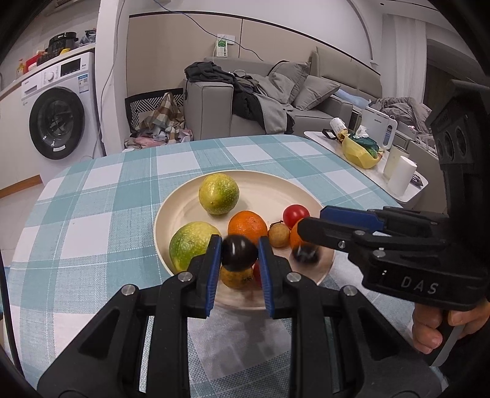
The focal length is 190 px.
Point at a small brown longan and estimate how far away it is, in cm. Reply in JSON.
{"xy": [279, 235], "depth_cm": 18.3}
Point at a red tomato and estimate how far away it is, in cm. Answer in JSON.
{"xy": [295, 215], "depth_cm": 20.5}
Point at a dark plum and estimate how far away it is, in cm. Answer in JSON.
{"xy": [239, 253], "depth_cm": 10.9}
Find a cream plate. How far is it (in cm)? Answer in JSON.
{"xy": [184, 208], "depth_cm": 22.5}
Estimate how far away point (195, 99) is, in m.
1.010
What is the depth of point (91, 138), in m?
0.869
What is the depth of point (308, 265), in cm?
15.7
